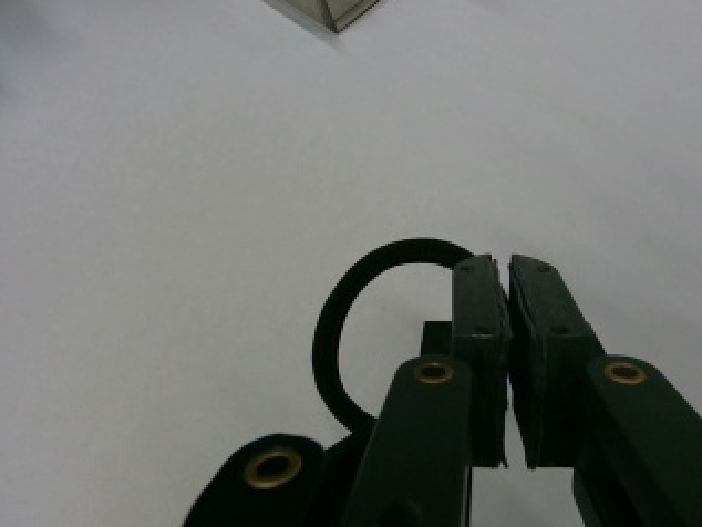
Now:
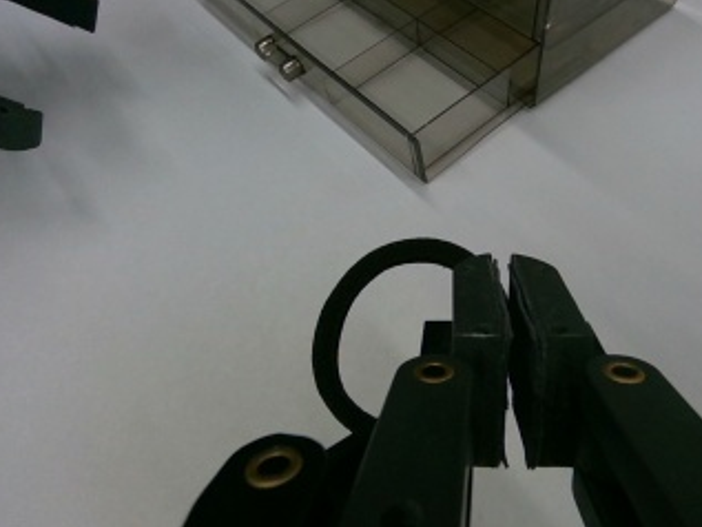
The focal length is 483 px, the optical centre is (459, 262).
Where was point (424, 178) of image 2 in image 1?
[334, 29]
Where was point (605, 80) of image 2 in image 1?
out of view
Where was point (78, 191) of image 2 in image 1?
out of view
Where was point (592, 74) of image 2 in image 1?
out of view
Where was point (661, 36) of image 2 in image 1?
out of view
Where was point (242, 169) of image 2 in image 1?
[156, 40]
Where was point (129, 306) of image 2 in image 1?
[44, 167]
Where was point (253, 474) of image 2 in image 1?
on the gripper
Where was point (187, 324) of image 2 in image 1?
[101, 176]
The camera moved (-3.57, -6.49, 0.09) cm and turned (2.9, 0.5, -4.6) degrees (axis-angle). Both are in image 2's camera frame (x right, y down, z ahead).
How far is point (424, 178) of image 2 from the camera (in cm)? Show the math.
In image 1: (334, 29)
Lens distortion: small
Without the rotation = (334, 29) rotated by (-2.9, -0.5, 4.6) degrees = (350, 49)
Parallax in y = 49 - 178 = -129 px
Pixels from centre = 49 - 262 = -213 px
Depth = (focal length * move down - pixels from centre * move ahead) / parallax = (483 * (-6.49) - (-213) * 0.09) / (-129) = (-3134.67 - (-19.17)) / (-129) = -3115.5 / (-129) = 24.2 cm
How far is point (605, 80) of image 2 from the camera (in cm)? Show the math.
In image 1: out of view, so can't triangulate
Depth ~ 27.4 cm
